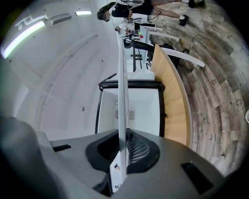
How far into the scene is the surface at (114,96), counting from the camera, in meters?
The surface at (114,96) sits about 0.553 meters away.
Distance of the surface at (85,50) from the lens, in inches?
The depth is 91.1 inches.
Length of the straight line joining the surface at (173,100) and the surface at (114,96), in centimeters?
Around 46.4 centimeters.
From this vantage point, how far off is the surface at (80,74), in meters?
2.360 meters, roughly.
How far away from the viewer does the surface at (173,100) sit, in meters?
The surface at (173,100) sits about 0.256 meters away.
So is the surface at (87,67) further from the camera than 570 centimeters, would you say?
No
